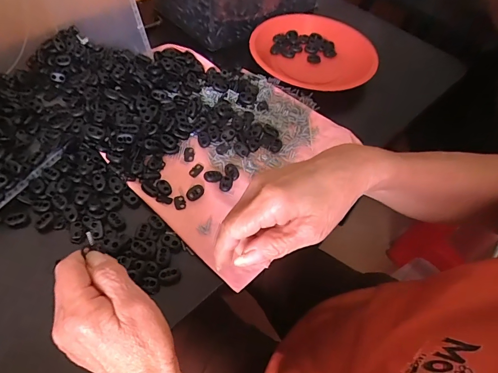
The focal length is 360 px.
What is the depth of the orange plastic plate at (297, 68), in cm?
56.3
